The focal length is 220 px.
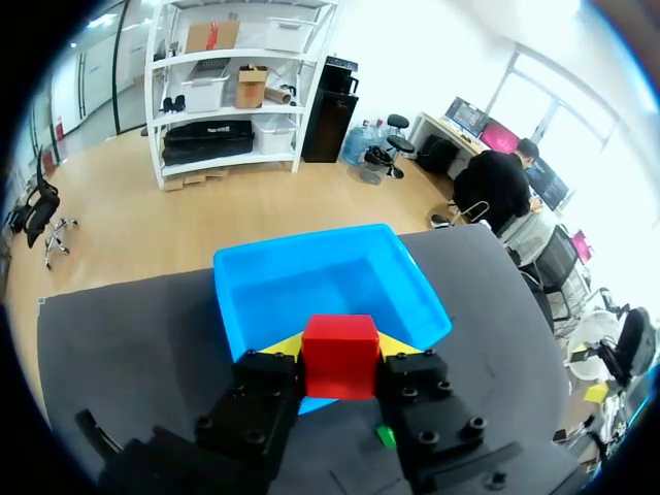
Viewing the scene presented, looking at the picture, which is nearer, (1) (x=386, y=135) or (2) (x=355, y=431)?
(2) (x=355, y=431)

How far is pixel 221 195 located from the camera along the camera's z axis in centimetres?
129.4

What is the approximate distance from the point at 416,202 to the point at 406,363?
6.770 feet

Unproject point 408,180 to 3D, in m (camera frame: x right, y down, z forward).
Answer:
(0.750, -0.776, 2.193)

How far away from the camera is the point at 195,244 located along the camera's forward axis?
3.379ft

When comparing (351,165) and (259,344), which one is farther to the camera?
(351,165)

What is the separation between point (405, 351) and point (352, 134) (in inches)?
80.31

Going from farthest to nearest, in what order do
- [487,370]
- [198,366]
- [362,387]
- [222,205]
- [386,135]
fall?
[386,135], [222,205], [487,370], [198,366], [362,387]

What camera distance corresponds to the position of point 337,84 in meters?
1.369

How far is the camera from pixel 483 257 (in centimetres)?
46.0

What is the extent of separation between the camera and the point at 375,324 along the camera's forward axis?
0.894ft

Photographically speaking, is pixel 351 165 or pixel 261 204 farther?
pixel 351 165

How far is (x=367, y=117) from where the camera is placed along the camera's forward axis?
1.819 m

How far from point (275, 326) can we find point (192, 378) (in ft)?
0.400

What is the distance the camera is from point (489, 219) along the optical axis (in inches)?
53.68

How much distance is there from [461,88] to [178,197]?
3132mm

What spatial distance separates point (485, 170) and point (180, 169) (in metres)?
2.184

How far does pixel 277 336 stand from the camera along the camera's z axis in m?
0.225

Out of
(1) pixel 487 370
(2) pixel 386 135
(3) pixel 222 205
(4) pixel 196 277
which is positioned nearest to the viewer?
(4) pixel 196 277

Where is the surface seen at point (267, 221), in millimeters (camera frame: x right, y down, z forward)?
(-448, -193, 1285)

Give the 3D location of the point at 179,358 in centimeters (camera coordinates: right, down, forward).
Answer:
(-18.1, 12.0, 17.4)

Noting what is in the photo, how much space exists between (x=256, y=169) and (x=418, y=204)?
147.2 cm

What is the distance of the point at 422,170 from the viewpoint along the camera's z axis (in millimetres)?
2495
